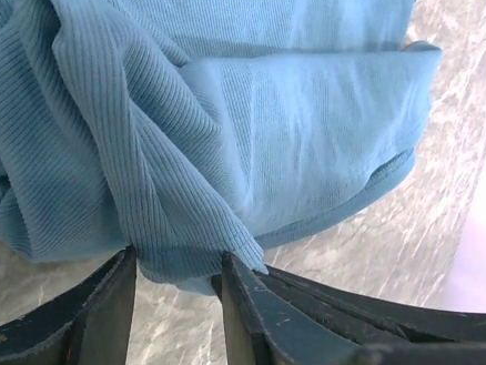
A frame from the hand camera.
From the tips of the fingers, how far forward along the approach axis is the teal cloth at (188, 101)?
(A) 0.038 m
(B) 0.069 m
A
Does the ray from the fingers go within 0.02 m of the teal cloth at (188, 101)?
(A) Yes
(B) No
B
